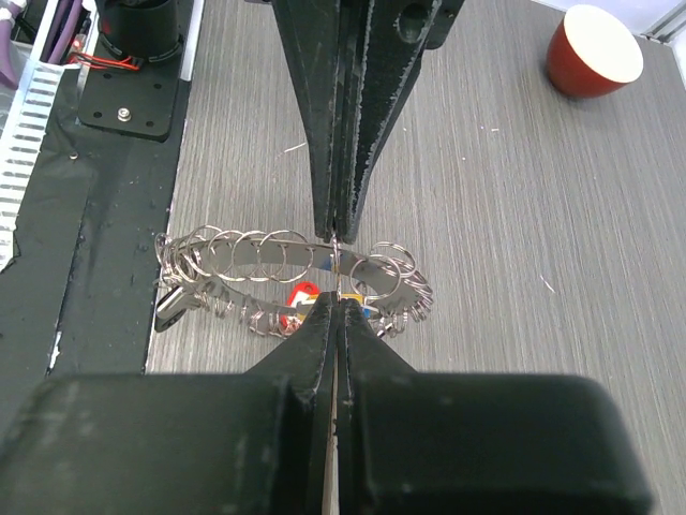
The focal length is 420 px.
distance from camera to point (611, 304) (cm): 45.2
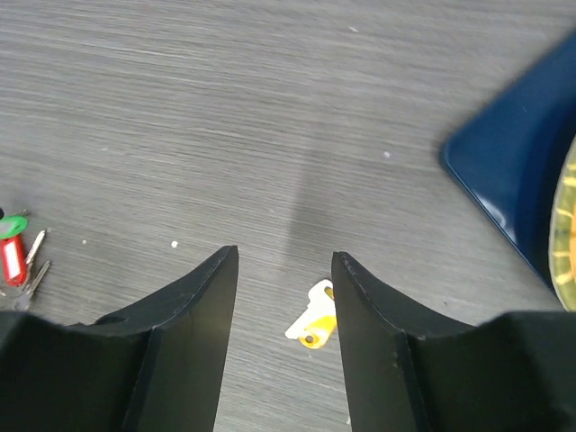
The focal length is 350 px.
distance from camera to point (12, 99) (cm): 29.3
